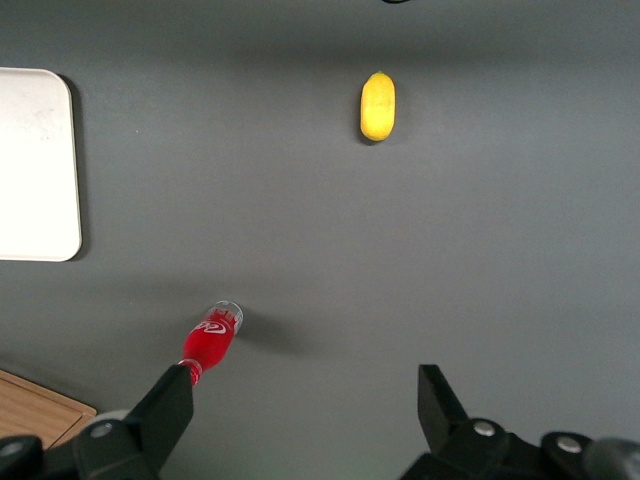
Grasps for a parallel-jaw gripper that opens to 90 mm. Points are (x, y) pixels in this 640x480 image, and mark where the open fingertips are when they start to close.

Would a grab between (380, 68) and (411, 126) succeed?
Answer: No

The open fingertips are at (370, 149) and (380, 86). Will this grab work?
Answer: No

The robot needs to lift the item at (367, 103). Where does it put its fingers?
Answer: [[353, 107], [398, 108]]

